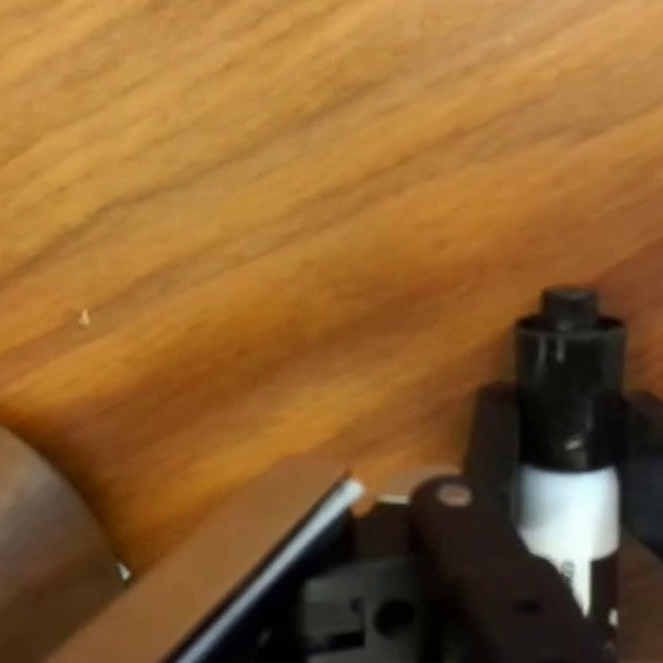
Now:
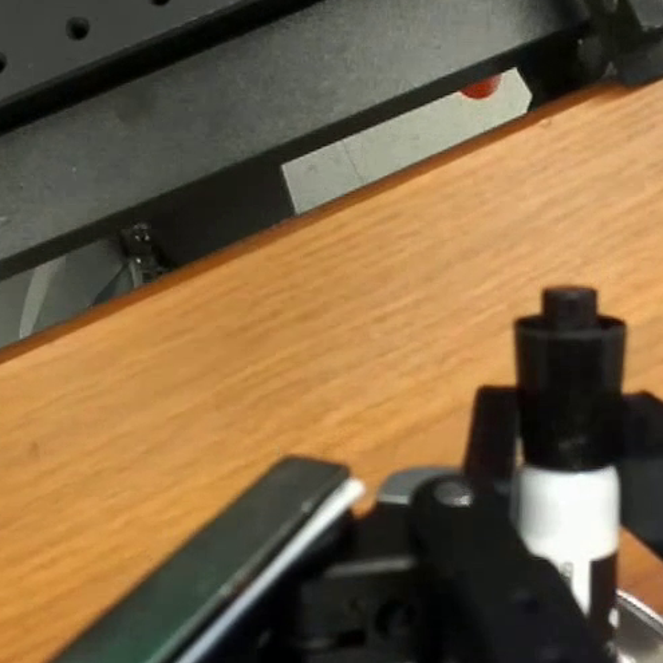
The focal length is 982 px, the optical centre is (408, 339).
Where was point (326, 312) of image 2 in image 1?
out of view
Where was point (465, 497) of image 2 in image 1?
on the gripper
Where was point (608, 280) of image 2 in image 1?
out of view
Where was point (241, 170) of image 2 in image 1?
out of view
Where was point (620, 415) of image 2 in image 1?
on the gripper
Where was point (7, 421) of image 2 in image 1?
out of view
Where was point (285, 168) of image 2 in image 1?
out of view
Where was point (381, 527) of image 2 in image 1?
on the gripper
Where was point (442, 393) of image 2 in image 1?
out of view
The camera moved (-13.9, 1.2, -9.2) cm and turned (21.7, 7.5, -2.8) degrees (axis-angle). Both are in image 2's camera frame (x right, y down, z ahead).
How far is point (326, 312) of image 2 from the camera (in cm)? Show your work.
Same point in image 1: out of view, so can't triangulate
Depth by eye ~ 26.1 cm
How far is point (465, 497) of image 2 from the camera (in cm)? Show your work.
Same point in image 1: it moves with the camera, so can't triangulate
Depth by eye ~ 12.3 cm
